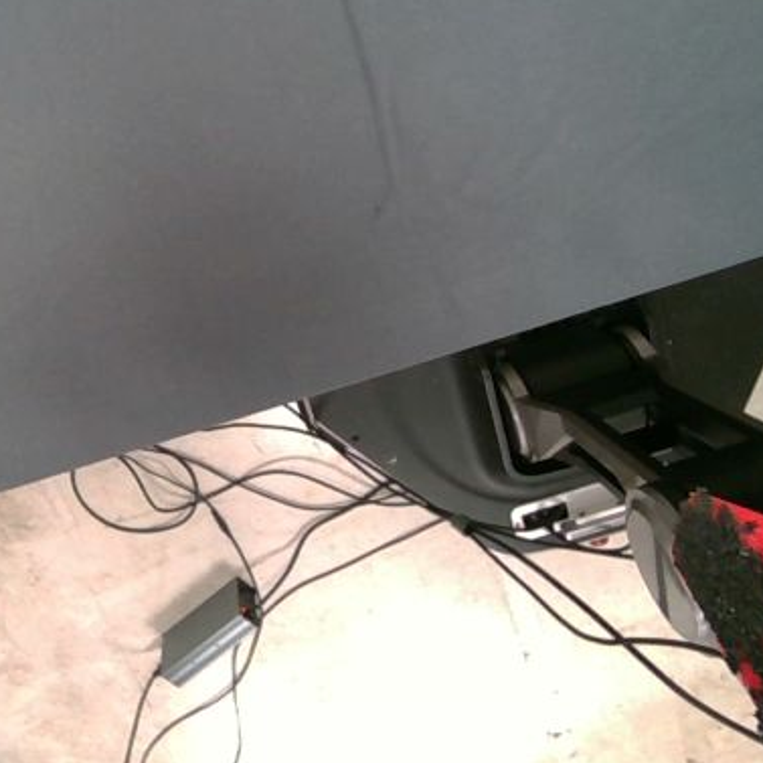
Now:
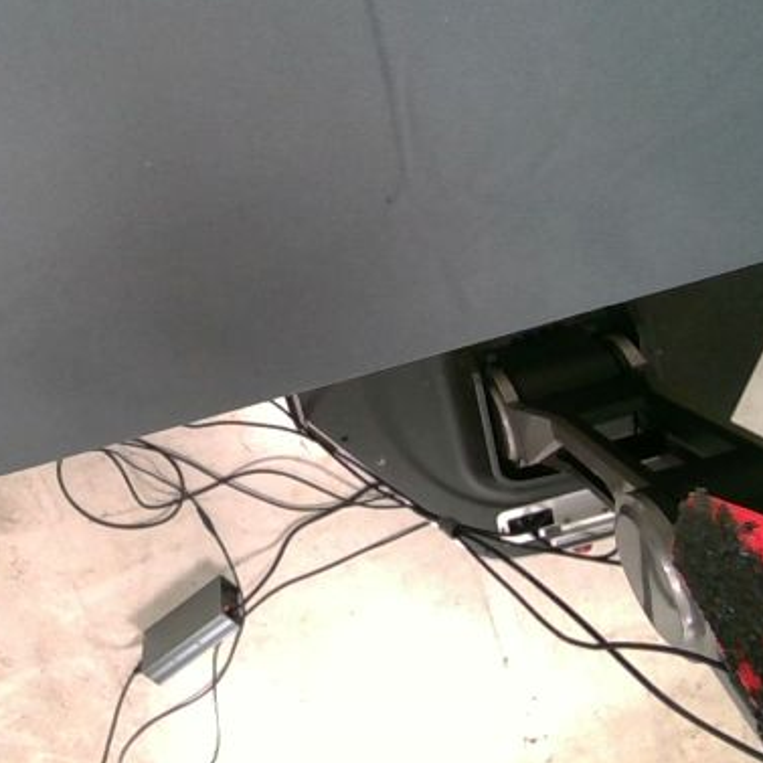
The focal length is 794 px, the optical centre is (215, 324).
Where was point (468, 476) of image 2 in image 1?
[481, 472]
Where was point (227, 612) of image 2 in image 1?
[245, 613]
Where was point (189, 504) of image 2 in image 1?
[203, 507]
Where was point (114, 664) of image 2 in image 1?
[133, 668]
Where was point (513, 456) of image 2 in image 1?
[524, 451]
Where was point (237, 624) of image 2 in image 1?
[255, 625]
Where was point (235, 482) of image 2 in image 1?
[249, 484]
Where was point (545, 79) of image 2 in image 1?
[529, 84]
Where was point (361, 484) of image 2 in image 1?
[373, 483]
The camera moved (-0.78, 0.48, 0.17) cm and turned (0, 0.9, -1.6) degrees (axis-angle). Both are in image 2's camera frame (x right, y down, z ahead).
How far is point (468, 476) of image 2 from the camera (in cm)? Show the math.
Same point in image 1: (481, 472)
Lens distortion: small
Corrected for the turn = (481, 472) rotated by (0, -0.9, 1.6) degrees = (463, 478)
Parallax in x = 463 - 468 = -5 px, too small to triangulate
Depth by eye ≈ 108.9 cm
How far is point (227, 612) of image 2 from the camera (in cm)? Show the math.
Same point in image 1: (245, 613)
Lens distortion: small
Corrected for the turn = (245, 613) rotated by (0, -0.9, 1.6) degrees = (224, 613)
Parallax in x = 224 - 227 = -3 px, too small to triangulate
Depth by eye ≈ 158.9 cm
